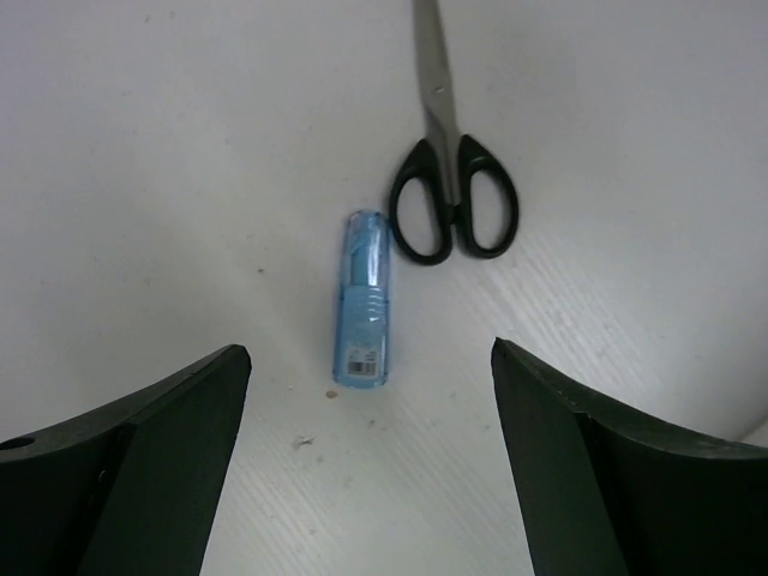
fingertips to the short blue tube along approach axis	6 cm.
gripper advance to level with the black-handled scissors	10 cm.
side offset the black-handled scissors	Right by 4 cm.
